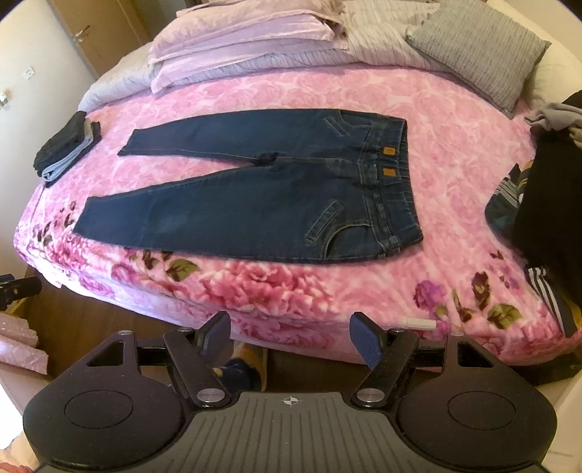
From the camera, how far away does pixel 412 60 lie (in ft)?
2.153

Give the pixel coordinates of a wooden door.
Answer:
[90, 28]

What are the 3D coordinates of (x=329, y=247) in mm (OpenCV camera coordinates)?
(68, -17, 480)

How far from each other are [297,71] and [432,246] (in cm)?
72.9

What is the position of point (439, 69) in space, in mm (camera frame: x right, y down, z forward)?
(488, -615, 645)

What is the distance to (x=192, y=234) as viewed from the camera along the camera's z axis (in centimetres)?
55.4

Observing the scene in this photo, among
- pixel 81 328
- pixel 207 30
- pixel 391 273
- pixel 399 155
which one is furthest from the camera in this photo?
pixel 81 328

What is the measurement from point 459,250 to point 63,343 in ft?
6.038

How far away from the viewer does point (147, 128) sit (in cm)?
81.5

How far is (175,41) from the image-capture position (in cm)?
73.0

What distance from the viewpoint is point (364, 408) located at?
56 millimetres

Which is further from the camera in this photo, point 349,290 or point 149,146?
point 149,146

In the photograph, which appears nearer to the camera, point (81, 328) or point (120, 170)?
point (120, 170)

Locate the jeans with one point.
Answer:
(254, 204)

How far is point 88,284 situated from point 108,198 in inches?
10.63

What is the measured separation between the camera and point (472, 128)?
0.561 metres

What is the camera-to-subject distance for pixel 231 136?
686 mm

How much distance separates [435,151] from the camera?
55.3 centimetres

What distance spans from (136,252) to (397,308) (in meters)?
0.572
